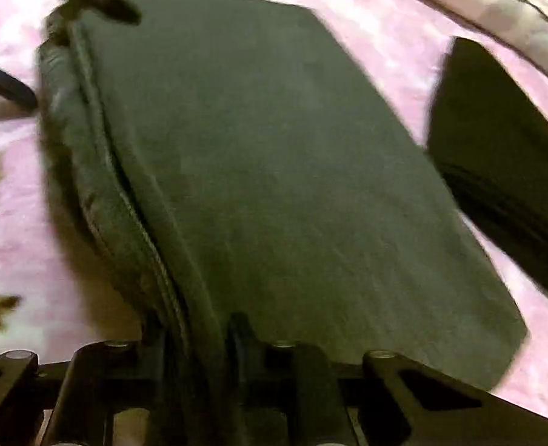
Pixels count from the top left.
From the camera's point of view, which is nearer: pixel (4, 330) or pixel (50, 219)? Pixel (4, 330)
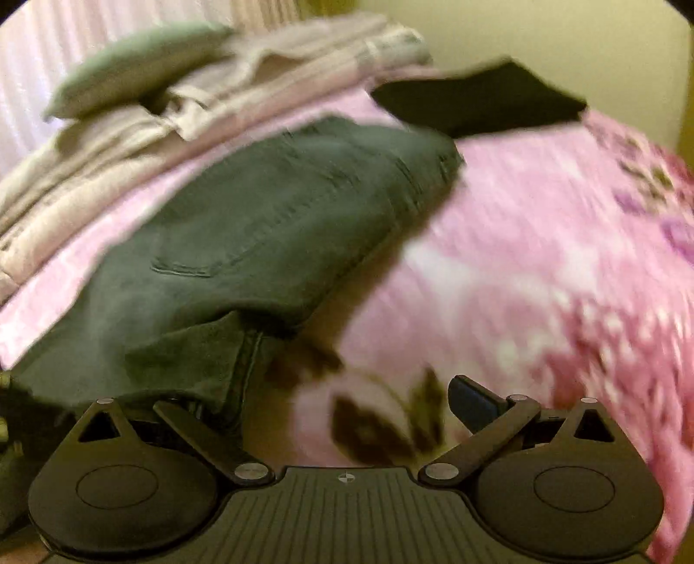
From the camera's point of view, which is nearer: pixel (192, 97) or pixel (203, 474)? Pixel (203, 474)
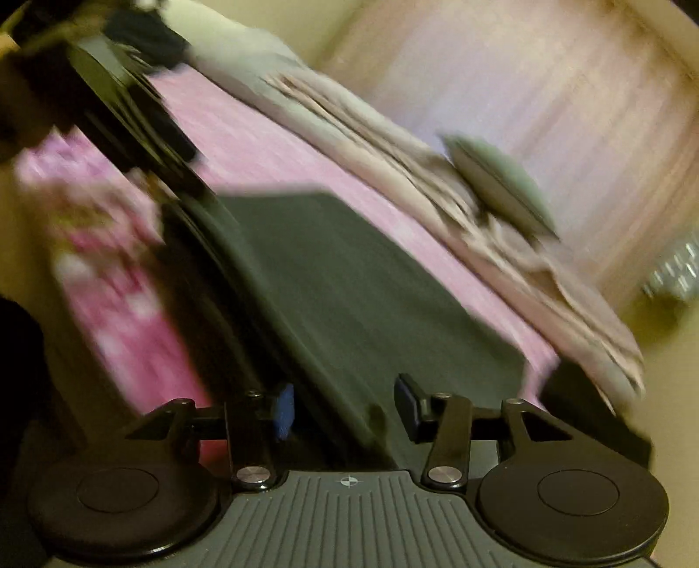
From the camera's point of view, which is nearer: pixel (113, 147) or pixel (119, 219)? Pixel (113, 147)
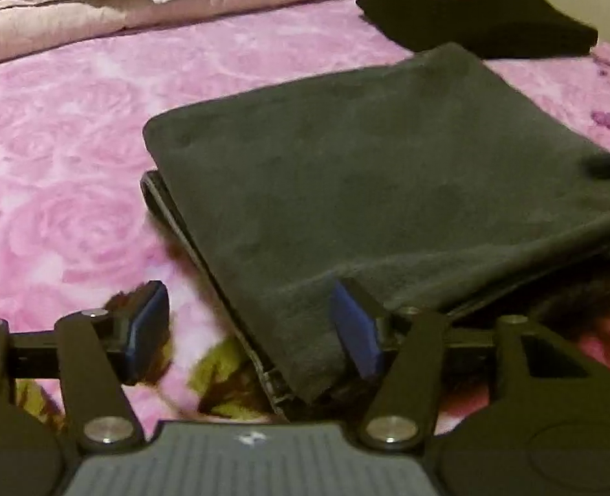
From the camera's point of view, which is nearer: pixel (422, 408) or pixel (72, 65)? Pixel (422, 408)
